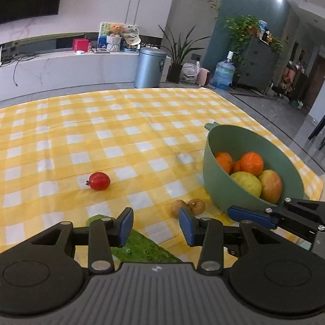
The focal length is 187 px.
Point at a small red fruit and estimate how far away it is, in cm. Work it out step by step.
Position in the image: (99, 180)
Opposite edges: (89, 176), (108, 187)
Apparent size = √((108 - 89)² + (187 - 176)²) = 22 px
True size ≈ 3.1 cm
Depth = focal length × true size / apparent size = 187 × 3.1 / 22 = 26.4 cm
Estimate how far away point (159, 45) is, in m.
1.831
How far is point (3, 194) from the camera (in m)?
0.209
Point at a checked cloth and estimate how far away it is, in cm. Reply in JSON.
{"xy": [105, 125], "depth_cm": 38.4}
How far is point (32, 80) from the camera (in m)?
1.167
